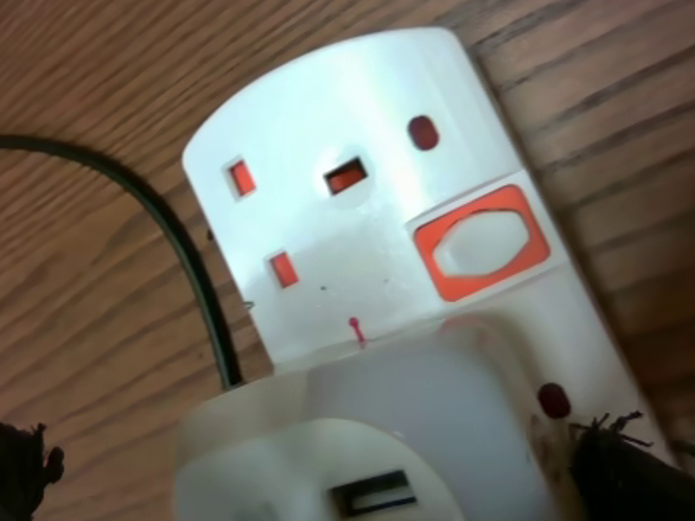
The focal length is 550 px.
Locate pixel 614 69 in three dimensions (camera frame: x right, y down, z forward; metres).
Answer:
(0.053, -0.038, 0.112)

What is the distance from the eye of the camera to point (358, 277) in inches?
4.34

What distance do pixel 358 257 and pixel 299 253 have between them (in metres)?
0.013

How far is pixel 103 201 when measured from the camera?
16.7 centimetres

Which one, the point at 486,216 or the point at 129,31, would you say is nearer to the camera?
the point at 486,216

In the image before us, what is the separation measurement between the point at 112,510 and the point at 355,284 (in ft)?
0.459

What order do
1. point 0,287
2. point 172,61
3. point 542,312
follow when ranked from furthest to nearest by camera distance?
point 0,287 > point 172,61 > point 542,312

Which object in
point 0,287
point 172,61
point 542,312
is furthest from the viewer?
point 0,287

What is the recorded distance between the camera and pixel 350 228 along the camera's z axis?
110 mm

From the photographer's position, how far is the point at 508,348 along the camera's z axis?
0.093 m

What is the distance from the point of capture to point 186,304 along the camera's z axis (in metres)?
0.161

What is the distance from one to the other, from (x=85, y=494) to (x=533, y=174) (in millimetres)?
183

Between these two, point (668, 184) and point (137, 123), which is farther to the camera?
point (137, 123)

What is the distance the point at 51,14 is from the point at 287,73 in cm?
10.5

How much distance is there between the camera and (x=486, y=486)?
0.074 metres

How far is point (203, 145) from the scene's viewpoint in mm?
121

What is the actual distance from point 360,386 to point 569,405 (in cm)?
4.4

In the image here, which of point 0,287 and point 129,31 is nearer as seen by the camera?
point 129,31

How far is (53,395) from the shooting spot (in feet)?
0.622

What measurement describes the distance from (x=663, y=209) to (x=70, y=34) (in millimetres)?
169

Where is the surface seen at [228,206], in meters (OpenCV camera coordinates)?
(-0.026, -0.012, 0.120)

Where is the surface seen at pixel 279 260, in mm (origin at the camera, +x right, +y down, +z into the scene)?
(-15, 0, 117)

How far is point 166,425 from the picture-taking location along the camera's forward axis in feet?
0.561
